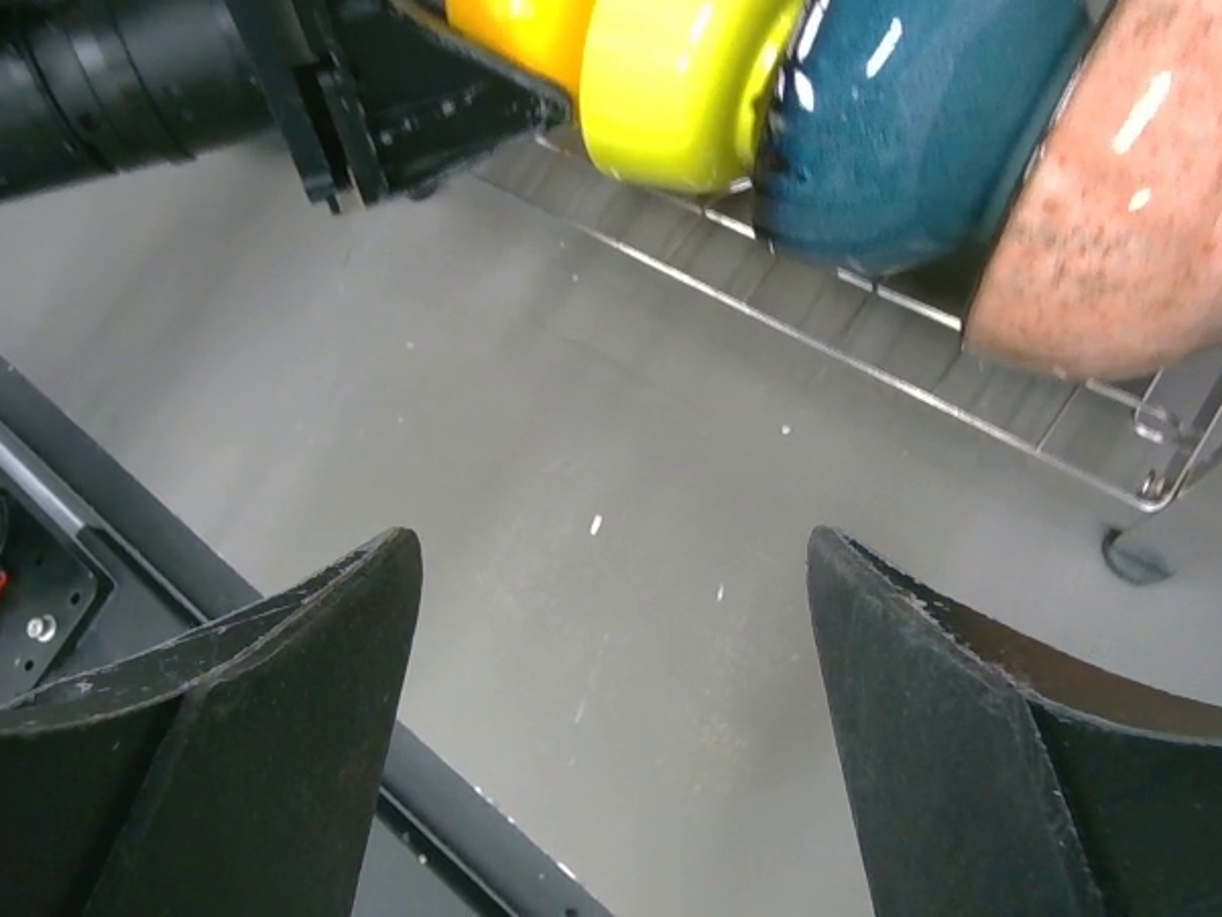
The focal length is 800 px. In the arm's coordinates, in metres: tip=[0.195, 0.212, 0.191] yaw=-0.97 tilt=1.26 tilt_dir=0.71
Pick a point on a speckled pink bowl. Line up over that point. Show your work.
Speckled pink bowl: pixel (1135, 261)
Where the gripper would land: (760, 646)
Offset right in the image: about 0.108 m
Offset up in the image: about 0.063 m
Image right, in the arm's axes = (cos(yaw), sin(yaw)) = (cos(-0.97), sin(-0.97)) = (0.565, -0.825)
Image up, in the arm's axes = (-sin(yaw), cos(yaw)) = (0.825, 0.565)
Move = offset right * image right + offset up * image up = 0.108 * (0.565, -0.825) + 0.063 * (0.825, 0.565) = (0.113, -0.054) m
New position = tip + move = (0.195, 0.212) + (0.113, -0.054) = (0.308, 0.158) m
Length of the move = sqrt(0.113^2 + (-0.054)^2) = 0.125 m
Lined up before the move (within 0.02 m)? 0.125 >= 0.02, so no
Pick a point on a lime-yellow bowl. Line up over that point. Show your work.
Lime-yellow bowl: pixel (694, 17)
Where the gripper would land: (760, 646)
Offset right in the image: about 0.012 m (as if seen from straight overhead; perspective puts the point's pixel left of the landing spot)
Offset up in the image: about 0.173 m
Image right, in the arm's axes = (cos(yaw), sin(yaw)) = (cos(-0.97), sin(-0.97)) = (0.565, -0.825)
Image up, in the arm's axes = (-sin(yaw), cos(yaw)) = (0.825, 0.565)
Move = offset right * image right + offset up * image up = 0.012 * (0.565, -0.825) + 0.173 * (0.825, 0.565) = (0.150, 0.088) m
New position = tip + move = (0.195, 0.212) + (0.150, 0.088) = (0.345, 0.300) m
Length of the move = sqrt(0.150^2 + 0.088^2) = 0.174 m
Lined up before the move (within 0.02 m)? 0.174 >= 0.02, so no
